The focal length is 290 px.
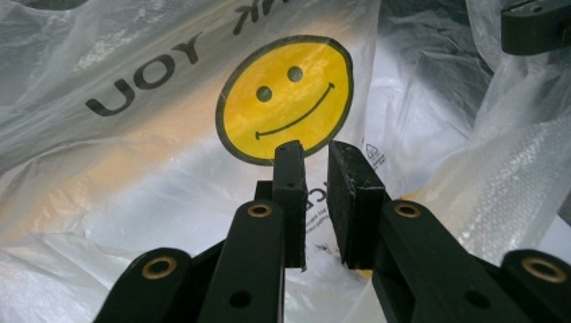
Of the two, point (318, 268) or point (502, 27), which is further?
point (318, 268)

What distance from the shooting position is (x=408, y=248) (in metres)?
0.060

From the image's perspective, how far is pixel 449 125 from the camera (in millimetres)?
362

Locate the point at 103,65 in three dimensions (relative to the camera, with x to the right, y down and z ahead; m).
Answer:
(-0.114, -0.060, 0.181)

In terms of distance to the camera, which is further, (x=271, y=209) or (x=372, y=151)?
(x=372, y=151)

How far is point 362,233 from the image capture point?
0.264ft

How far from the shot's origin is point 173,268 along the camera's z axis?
0.057 metres

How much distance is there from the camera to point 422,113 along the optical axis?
0.365 metres

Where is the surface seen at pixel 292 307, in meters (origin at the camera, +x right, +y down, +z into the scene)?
(0.007, 0.137, 0.273)

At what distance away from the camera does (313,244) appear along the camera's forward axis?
28.1 centimetres

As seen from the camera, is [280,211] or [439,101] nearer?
[280,211]

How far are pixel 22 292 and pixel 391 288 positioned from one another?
30.4cm

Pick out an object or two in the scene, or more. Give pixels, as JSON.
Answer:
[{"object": "yellow smiley", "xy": [286, 97]}]

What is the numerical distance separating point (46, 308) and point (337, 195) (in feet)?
0.921

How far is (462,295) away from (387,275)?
2.8 cm

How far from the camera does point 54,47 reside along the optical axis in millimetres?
161

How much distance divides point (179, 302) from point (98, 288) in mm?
256

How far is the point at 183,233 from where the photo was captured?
270 millimetres
